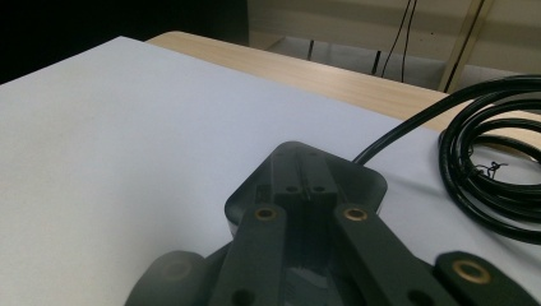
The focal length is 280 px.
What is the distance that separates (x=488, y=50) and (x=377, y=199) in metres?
1.28

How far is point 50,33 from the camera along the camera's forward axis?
24.02 inches

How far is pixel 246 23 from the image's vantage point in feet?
3.74

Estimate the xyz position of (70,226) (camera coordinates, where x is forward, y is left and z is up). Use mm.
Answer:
(192, 139, -52)

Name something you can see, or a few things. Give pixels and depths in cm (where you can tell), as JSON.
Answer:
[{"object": "coil", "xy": [498, 158]}, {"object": "adapter", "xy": [366, 185], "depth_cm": 12.7}]

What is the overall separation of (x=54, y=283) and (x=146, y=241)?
2.13 inches

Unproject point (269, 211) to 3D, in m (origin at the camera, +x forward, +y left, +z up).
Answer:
(0.073, 0.000, -0.015)

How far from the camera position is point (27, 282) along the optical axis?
165mm

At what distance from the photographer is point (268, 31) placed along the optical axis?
1.52 m

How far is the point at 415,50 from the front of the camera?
1175 mm

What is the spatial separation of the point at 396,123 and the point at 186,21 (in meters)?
0.84

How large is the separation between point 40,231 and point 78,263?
0.05 m

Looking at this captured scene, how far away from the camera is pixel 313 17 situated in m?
1.34

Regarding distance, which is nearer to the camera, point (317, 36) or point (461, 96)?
point (461, 96)

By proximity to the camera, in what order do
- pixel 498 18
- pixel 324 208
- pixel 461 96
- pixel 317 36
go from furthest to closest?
pixel 317 36 → pixel 498 18 → pixel 461 96 → pixel 324 208

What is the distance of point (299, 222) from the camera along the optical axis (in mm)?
82

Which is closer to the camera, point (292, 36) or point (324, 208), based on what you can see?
point (324, 208)

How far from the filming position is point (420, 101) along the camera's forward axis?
0.30 metres
